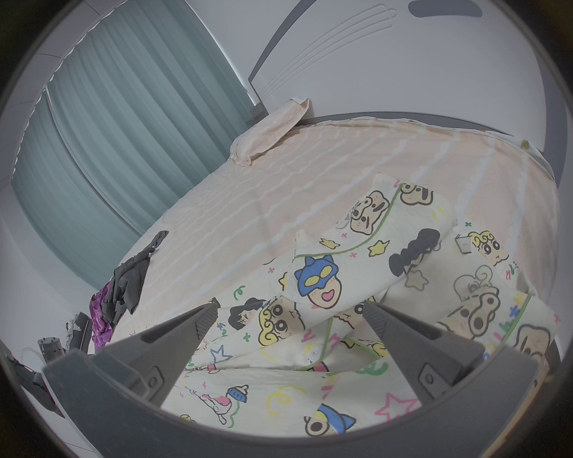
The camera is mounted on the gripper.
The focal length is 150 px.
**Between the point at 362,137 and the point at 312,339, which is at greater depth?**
the point at 362,137

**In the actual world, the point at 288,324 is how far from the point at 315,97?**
0.738 meters

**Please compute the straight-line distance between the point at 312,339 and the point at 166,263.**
0.451 meters

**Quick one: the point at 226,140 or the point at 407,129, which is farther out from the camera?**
the point at 226,140

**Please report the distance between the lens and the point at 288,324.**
0.113 meters

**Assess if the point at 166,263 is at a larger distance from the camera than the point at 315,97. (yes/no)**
no

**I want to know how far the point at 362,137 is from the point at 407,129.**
0.113 meters

